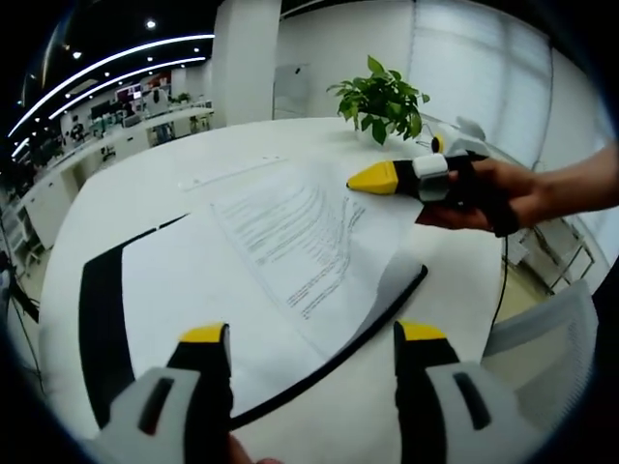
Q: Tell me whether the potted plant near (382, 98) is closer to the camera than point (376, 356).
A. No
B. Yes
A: A. No
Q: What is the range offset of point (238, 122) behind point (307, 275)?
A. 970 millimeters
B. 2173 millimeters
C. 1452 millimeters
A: B. 2173 millimeters
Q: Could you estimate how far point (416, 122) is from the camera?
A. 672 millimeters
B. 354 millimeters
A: A. 672 millimeters
